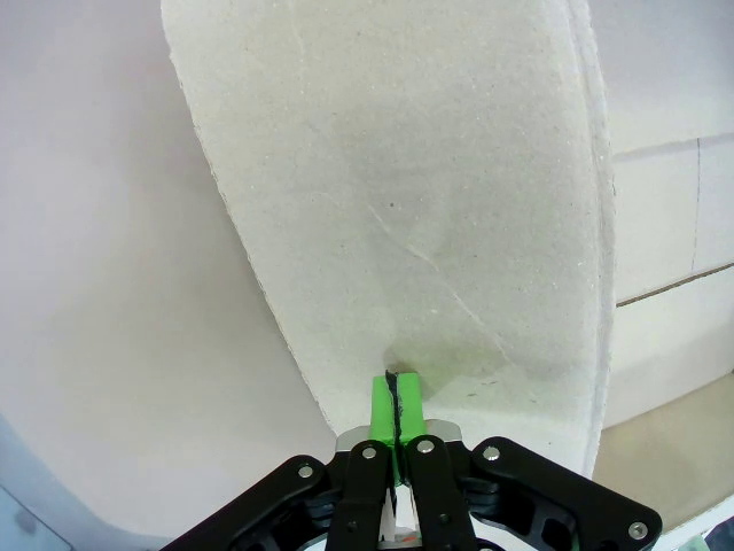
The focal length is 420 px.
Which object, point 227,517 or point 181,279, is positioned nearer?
point 227,517

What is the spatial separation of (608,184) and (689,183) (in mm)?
159

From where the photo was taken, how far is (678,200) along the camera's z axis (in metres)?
0.189

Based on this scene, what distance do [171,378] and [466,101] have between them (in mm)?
245

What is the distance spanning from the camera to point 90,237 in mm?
201

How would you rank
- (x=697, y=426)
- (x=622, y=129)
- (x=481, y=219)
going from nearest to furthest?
1. (x=481, y=219)
2. (x=622, y=129)
3. (x=697, y=426)

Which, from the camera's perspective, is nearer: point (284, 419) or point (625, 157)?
point (625, 157)

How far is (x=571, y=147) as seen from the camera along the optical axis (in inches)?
3.49

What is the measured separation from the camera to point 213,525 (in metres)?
0.077

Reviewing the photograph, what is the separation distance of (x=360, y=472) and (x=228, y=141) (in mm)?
96

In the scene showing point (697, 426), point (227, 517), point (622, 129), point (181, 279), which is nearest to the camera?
point (227, 517)

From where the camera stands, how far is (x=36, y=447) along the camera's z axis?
12.17 inches

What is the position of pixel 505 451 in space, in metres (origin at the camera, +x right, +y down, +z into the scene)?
(0.036, 0.043, 0.095)

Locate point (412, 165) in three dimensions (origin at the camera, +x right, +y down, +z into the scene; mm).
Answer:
(12, -29, 103)

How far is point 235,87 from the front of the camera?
10.1cm

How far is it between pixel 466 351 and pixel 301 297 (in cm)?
5.7

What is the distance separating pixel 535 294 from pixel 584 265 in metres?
0.017

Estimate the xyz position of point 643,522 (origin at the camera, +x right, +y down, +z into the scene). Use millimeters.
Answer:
(58, 51, 62)

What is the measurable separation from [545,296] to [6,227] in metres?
0.299

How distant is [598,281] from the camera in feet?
0.346

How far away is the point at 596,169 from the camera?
90mm

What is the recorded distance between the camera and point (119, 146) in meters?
0.177

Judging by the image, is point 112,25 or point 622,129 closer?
point 112,25
